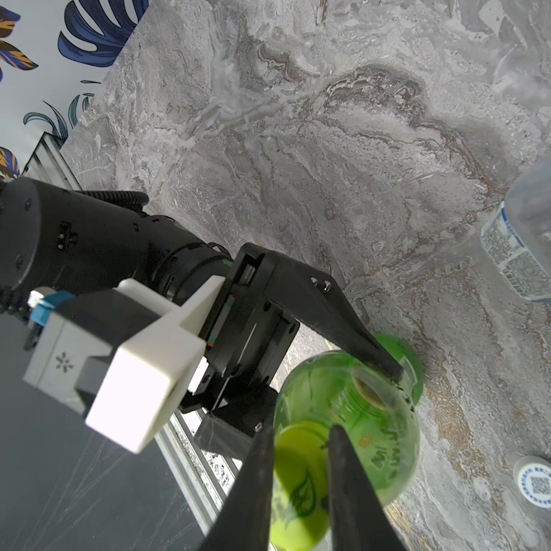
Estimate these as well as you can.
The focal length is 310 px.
(1) Sweeping the white cap located at 538,480 farther from the yellow-green cap located at 300,515: fingers go on which side of the white cap located at 538,480, right or left, in the camera view?
Solution: Left
(2) Suppose the wrist-camera picture is spun 180 degrees. Of the green bottle located at 333,391 or the yellow-green cap located at 300,515, which ends up closer to the image's bottom?
Solution: The green bottle
(3) Turn the image a quarter turn anticlockwise: which of the yellow-green cap located at 300,515 or the green bottle located at 333,391 is then nearer the left-hand edge?
Solution: The green bottle
(4) To make the yellow-green cap located at 300,515 bump the white cap located at 538,480 by a sideways shove, should the shove go rightward or leftward, as the camera sees it?
Solution: Rightward
